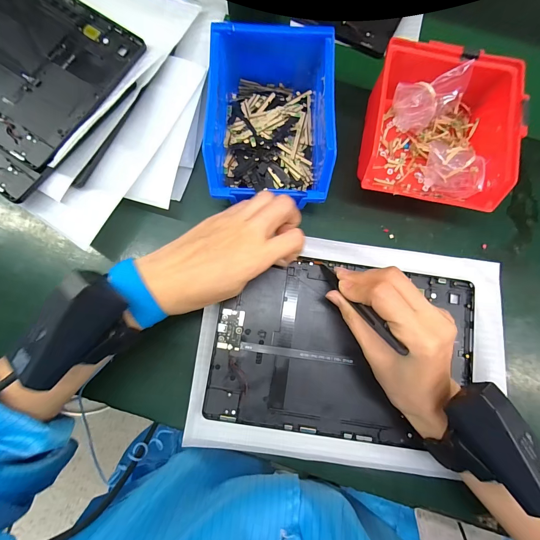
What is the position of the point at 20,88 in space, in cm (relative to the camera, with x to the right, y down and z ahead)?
(-22.6, -16.4, 26.4)

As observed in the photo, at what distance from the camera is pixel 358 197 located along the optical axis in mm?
306

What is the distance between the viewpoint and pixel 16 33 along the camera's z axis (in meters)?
0.270

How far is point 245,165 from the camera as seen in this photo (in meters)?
0.270

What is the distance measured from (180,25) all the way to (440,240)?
1.087ft

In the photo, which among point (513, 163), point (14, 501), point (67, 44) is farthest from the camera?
point (67, 44)

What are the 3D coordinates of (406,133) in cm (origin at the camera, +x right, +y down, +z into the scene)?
(14.5, -14.4, 30.8)

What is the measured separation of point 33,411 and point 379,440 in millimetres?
270

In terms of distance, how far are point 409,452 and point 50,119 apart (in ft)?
1.437

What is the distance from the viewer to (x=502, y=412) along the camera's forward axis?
0.590ft

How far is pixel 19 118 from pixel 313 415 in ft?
1.225

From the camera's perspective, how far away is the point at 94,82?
0.871ft

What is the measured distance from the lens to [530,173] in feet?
1.003

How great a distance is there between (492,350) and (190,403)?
0.278 metres

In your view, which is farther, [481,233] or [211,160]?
[481,233]

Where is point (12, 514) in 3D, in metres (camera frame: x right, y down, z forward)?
(-0.188, 0.179, 0.213)

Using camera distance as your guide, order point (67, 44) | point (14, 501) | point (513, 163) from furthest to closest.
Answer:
1. point (67, 44)
2. point (513, 163)
3. point (14, 501)

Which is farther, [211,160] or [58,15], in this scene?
[58,15]

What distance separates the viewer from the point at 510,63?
0.846 ft

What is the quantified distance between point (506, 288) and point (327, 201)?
19.5 cm

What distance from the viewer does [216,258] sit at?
220mm

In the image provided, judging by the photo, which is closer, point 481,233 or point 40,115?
point 40,115

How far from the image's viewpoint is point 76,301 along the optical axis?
15.9cm
